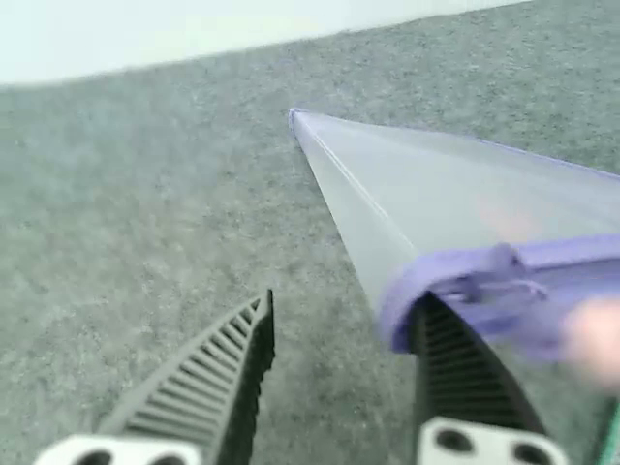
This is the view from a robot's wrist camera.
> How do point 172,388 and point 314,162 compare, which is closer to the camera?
point 172,388
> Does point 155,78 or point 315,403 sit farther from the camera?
point 155,78
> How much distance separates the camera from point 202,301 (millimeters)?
237 millimetres
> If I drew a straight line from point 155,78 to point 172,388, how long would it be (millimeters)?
360 millimetres
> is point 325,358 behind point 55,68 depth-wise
no
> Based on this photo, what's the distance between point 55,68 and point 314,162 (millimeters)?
251 millimetres
